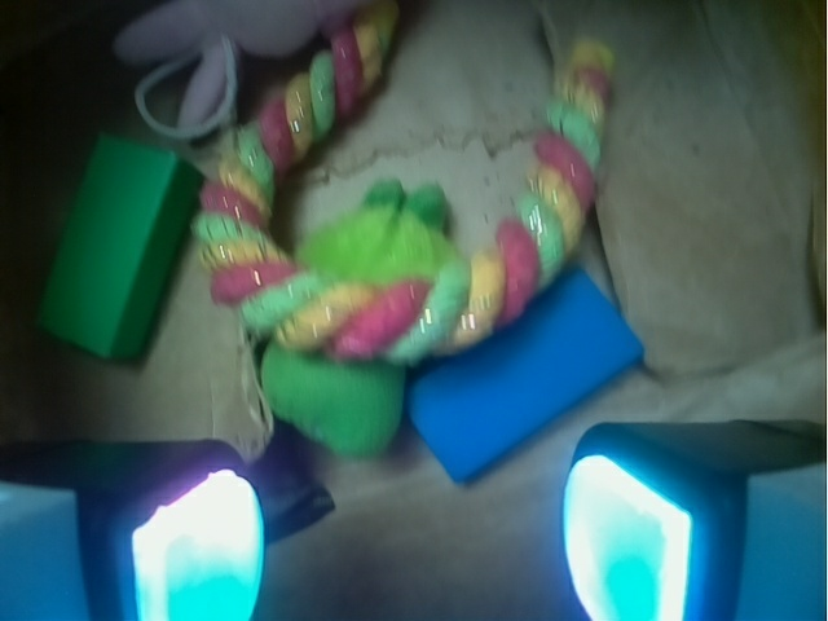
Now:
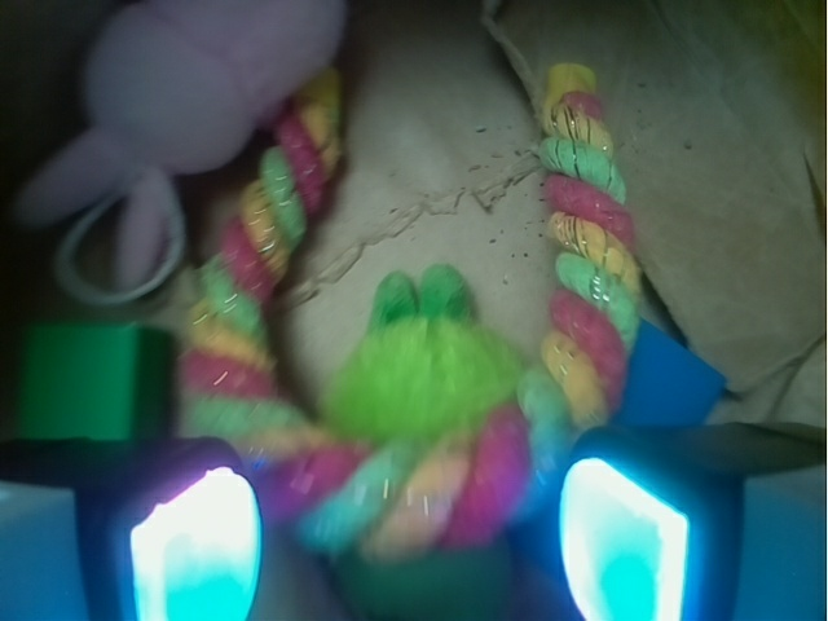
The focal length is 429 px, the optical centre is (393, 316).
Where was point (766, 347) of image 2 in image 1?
[703, 342]
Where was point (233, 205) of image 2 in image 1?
[281, 91]
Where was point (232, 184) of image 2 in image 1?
[286, 75]
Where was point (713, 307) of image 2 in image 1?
[662, 291]
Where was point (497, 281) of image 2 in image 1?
[479, 216]
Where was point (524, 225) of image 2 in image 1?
[519, 177]
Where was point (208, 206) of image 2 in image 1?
[262, 88]
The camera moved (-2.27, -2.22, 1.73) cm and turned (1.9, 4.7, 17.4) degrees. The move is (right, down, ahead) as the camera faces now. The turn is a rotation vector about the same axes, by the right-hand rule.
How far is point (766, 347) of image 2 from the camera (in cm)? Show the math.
Same point in image 1: (703, 342)
Lens distortion: too large to triangulate
Estimated depth ≈ 10.7 cm
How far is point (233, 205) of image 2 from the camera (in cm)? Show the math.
Same point in image 1: (281, 91)
Lens distortion: small
Without the rotation = (281, 91) rotated by (-1.9, -4.7, -17.4) degrees = (183, 151)
Shift in y = 151 − 205 = -54 px
Pixels from centre = 151 − 316 = -165 px
Depth = (focal length × move down − pixels from centre × move ahead) ÷ shift = (429 × (-2.22) − (-165) × 1.73) ÷ (-54) = (-952.38 − (-285.45)) ÷ (-54) = -666.93 ÷ (-54) = 12.4 cm
